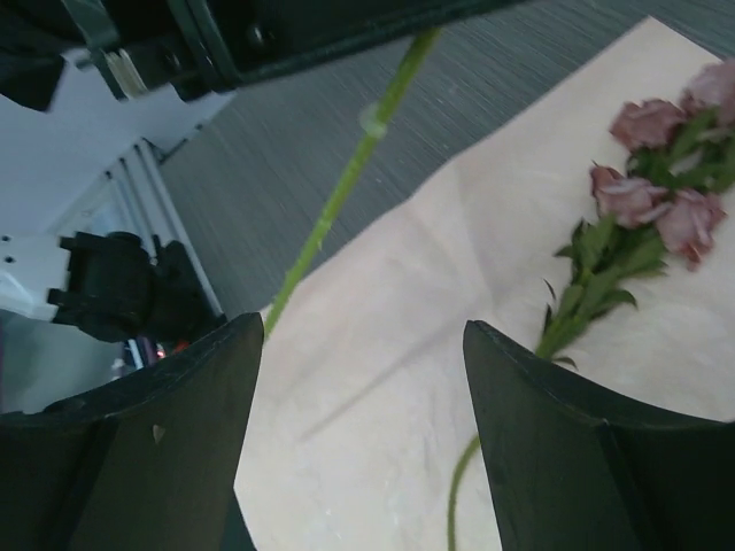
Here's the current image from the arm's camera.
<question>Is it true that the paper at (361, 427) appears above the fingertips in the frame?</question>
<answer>no</answer>
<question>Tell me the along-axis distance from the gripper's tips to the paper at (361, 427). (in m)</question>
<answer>0.061 metres</answer>
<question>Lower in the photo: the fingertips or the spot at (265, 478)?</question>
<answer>the spot at (265, 478)</answer>
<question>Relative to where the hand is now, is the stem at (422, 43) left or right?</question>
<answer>right</answer>
